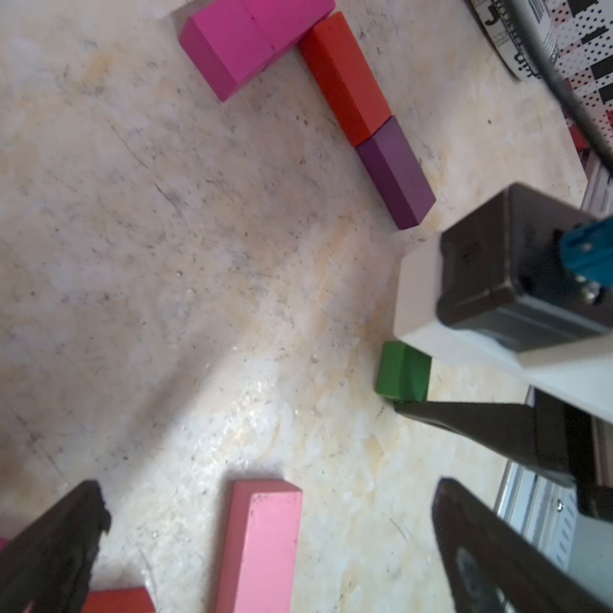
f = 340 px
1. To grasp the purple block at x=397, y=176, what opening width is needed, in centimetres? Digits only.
3.2
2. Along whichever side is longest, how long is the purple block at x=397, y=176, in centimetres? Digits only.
5.9
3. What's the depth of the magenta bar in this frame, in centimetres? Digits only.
15.3
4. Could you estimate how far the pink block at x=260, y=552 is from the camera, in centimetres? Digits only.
13.9
